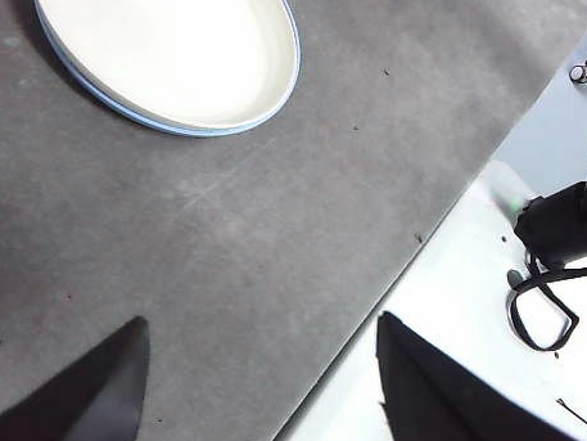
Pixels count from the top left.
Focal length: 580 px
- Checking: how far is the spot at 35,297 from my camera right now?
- 322 mm
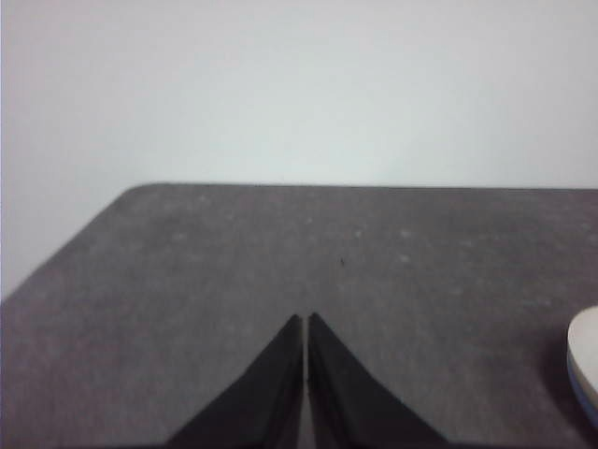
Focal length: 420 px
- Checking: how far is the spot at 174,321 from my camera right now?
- 391 mm
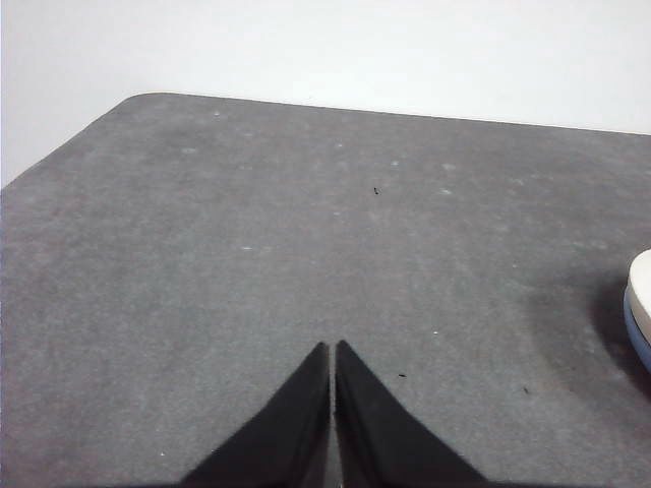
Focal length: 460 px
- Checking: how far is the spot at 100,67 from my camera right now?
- 662 mm
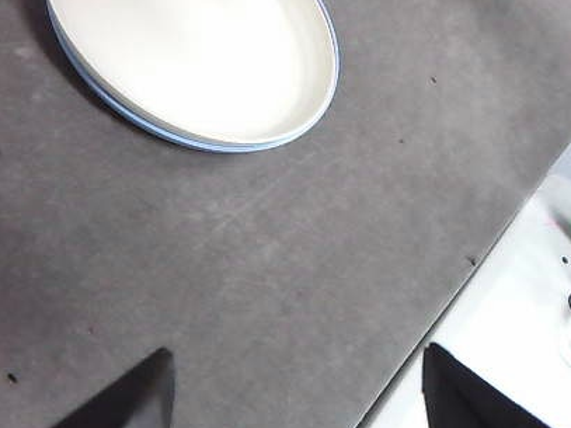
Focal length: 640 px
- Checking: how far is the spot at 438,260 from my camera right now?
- 463 mm
